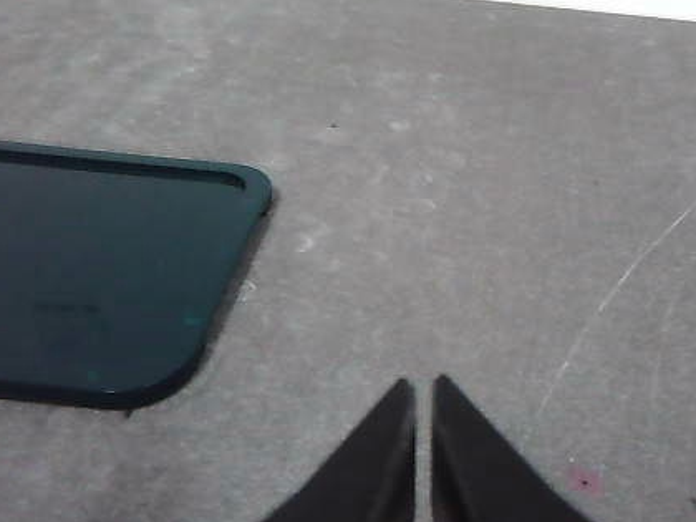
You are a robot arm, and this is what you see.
farther of the spot at x=310, y=207 and the glossy black tray at x=42, y=275: spot at x=310, y=207
the spot at x=115, y=35 to the spot at x=506, y=484 depth separation (inches): 18.5
depth to the spot at x=193, y=14 (inches): 23.6
which farther the spot at x=386, y=173 vs the spot at x=506, y=309: spot at x=386, y=173
lens-to-spot at x=42, y=304 distance (inches): 12.3
